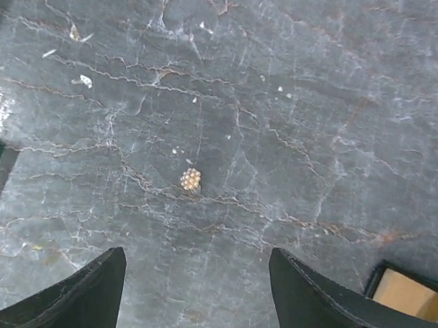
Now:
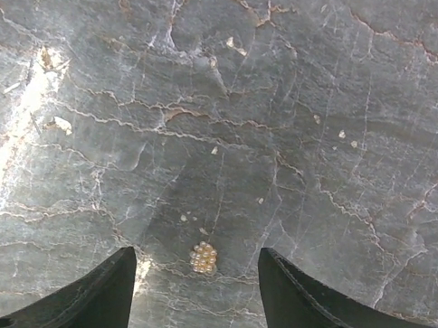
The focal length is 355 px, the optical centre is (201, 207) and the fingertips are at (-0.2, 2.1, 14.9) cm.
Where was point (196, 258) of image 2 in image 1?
[185, 179]
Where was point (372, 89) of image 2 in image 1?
[296, 57]
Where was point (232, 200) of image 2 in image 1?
[208, 137]
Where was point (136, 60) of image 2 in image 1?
[138, 35]
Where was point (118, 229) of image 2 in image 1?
[125, 161]
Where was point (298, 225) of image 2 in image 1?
[256, 155]
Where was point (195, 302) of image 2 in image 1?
[185, 220]
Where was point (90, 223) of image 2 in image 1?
[105, 157]
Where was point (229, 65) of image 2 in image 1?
[202, 40]
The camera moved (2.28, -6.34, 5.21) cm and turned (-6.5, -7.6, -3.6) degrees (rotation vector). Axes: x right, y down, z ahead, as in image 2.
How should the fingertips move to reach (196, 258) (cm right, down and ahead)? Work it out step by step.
Match in image 1: (185, 179)
Lens distortion: small
Without the rotation = (185, 179) rotated by (6.5, 7.6, 3.6) degrees = (235, 138)
Parallax in y = 138 - 258 = -120 px
Pixels from centre = 138 - 207 = -69 px
Depth = (focal length · move down - pixels from centre · move ahead) / parallax = (355 · (-6.34) - (-69) · 5.21) / (-120) = (-2250.7 - (-359.49)) / (-120) = -1891.21 / (-120) = 15.8 cm
Right of the camera = (x - centre x) · depth / focal length = (196 - 201) · 15.8 / 355 = -0.2 cm
Down from the camera = (y - centre y) · depth / focal length = (258 - 207) · 15.8 / 355 = 2.3 cm
From the fingertips = (right, down, depth) - fingertips = (-0.2, 2.3, 15.8) - (-0.2, 2.1, 14.9) = (0.0, 0.2, 0.9) cm
Would closing now pinch that exact spot? yes
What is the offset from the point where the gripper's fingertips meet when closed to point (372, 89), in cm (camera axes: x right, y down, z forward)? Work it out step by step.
Match in image 1: (296, 57)
Lens distortion: small
Without the rotation = (296, 57) rotated by (6.5, 7.6, 3.6) degrees = (368, 6)
Parallax in y = 6 - 89 = -83 px
Pixels from centre = 6 - 207 = -201 px
Depth = (focal length · move down - pixels from centre · move ahead) / parallax = (355 · (-6.34) - (-201) · 5.21) / (-83) = (-2250.7 - (-1047.21)) / (-83) = -1203.49 / (-83) = 14.5 cm
Right of the camera = (x - centre x) · depth / focal length = (372 - 201) · 14.5 / 355 = 7.0 cm
Down from the camera = (y - centre y) · depth / focal length = (89 - 207) · 14.5 / 355 = -4.8 cm
From the fingertips = (right, down, depth) - fingertips = (7.0, -4.8, 14.5) - (-0.2, 2.1, 14.9) = (7.2, -6.9, -0.4) cm
Would closing now pinch that exact spot? no
